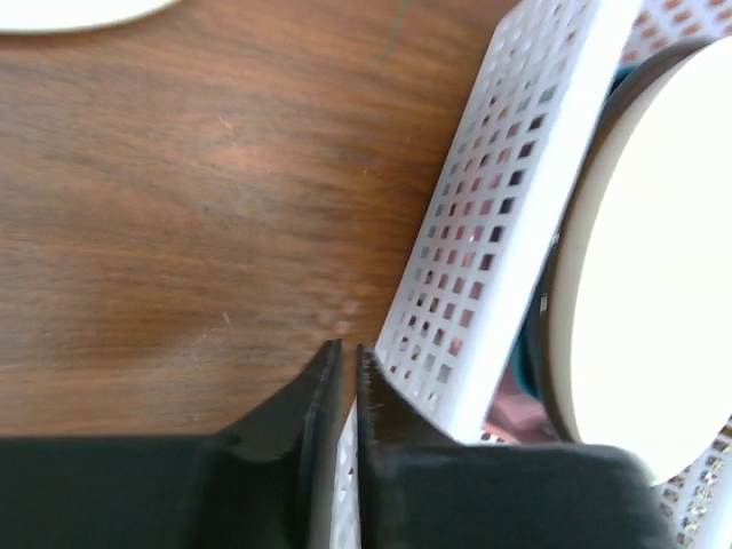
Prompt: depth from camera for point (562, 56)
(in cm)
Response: Around 14.8 cm.

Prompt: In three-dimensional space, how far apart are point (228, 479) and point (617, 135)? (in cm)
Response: About 16.0 cm apart.

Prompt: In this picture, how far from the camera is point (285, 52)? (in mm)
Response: I'd say 182 mm.

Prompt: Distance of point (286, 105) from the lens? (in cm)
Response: 18.6 cm.

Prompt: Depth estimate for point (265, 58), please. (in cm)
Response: Depth: 17.8 cm.

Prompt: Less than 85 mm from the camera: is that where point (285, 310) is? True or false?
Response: false

